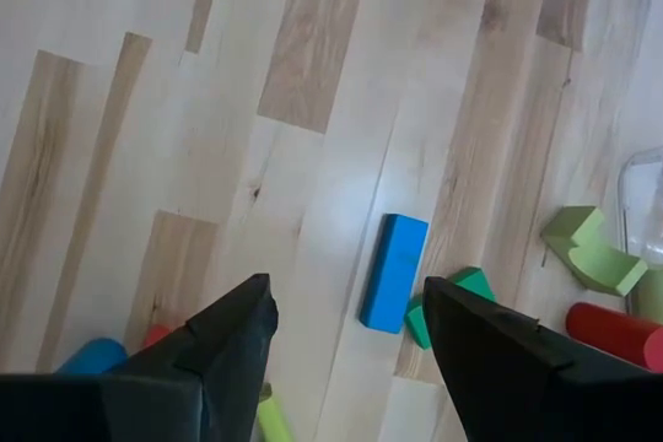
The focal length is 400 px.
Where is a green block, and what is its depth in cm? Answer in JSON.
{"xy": [413, 317], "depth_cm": 25.6}
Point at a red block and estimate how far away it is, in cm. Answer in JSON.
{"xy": [636, 339], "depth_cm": 24.1}
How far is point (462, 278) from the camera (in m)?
0.264
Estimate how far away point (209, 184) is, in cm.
24.7
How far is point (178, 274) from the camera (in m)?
0.245
